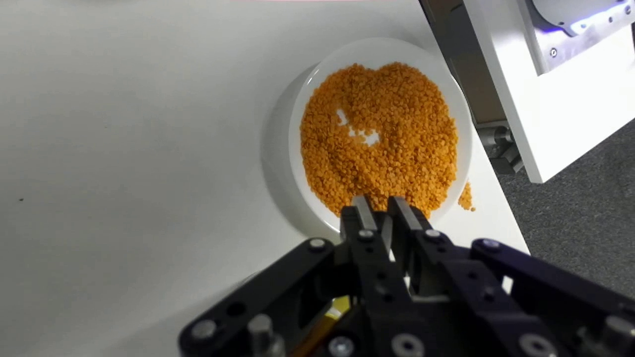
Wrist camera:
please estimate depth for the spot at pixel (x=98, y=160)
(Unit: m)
0.267
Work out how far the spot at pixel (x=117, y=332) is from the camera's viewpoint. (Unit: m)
0.272
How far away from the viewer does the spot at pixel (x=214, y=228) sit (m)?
0.290
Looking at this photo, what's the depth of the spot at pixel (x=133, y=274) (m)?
0.275
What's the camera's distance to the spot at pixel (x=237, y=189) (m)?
0.295
